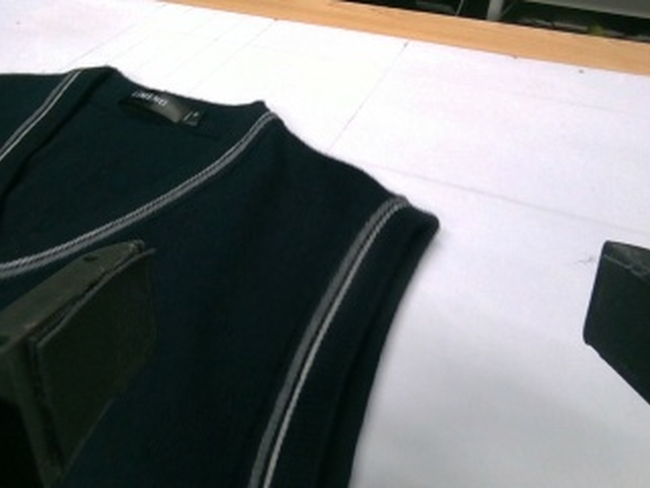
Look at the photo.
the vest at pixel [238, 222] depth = 22 cm
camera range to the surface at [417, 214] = 21 cm
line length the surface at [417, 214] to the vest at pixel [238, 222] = 9 cm
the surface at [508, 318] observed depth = 18 cm
